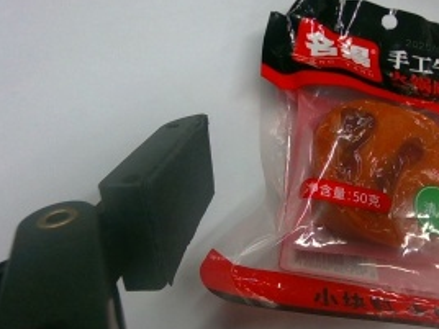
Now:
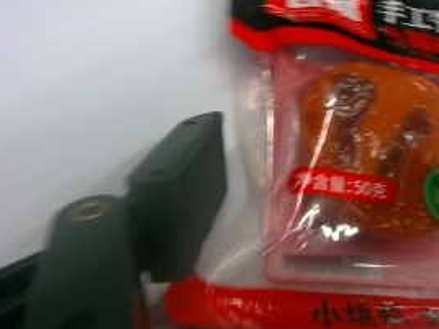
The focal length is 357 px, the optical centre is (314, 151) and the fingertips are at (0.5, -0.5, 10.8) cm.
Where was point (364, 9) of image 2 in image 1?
[373, 57]
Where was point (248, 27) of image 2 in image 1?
[274, 70]
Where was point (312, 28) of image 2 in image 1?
[327, 72]
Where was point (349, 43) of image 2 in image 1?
[359, 84]
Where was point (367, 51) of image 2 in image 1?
[375, 91]
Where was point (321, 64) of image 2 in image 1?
[333, 101]
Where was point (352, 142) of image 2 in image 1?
[354, 161]
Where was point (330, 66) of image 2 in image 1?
[340, 102]
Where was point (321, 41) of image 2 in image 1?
[335, 83]
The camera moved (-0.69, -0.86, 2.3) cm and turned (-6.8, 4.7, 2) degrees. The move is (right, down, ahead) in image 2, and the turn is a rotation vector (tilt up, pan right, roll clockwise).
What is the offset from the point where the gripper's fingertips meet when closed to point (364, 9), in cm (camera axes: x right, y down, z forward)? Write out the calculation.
In image 1: (373, 57)
Lens distortion: small
Corrected for the turn = (373, 57) rotated by (6.8, -4.7, -2) degrees = (341, 10)
Parallax in x = 341 − 364 = -23 px
Pixels from centre = 341 − 314 = 27 px
Depth = (focal length × move right − pixels from centre × move ahead) / parallax = (357 × (-0.69) − 27 × 2.3) / (-23) = (-246.33 − 62.1) / (-23) = -308.43 / (-23) = 13.4 cm
Right of the camera = (x − centre x) × depth / focal length = (364 − 314) × 13.4 / 357 = 1.9 cm
Down from the camera = (y − centre y) × depth / focal length = (9 − 151) × 13.4 / 357 = -5.3 cm
From the fingertips = (right, down, depth) − fingertips = (1.9, -5.3, 13.4) − (0.5, -0.5, 10.8) = (1.4, -4.8, 2.6) cm
Between the fingers? no
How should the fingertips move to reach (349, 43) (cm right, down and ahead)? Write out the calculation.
In image 1: (359, 84)
Lens distortion: small
Corrected for the turn = (359, 84) rotated by (6.8, -4.7, -2) degrees = (327, 38)
Parallax in x = 327 − 349 = -22 px
Pixels from centre = 327 − 314 = 13 px
Depth = (focal length × move right − pixels from centre × move ahead) / parallax = (357 × (-0.69) − 13 × 2.3) / (-22) = (-246.33 − 29.9) / (-22) = -276.23 / (-22) = 12.6 cm
Right of the camera = (x − centre x) × depth / focal length = (349 − 314) × 12.6 / 357 = 1.2 cm
Down from the camera = (y − centre y) × depth / focal length = (43 − 151) × 12.6 / 357 = -3.8 cm
From the fingertips = (right, down, depth) − fingertips = (1.2, -3.8, 12.6) − (0.5, -0.5, 10.8) = (0.7, -3.3, 1.8) cm
Between the fingers? no
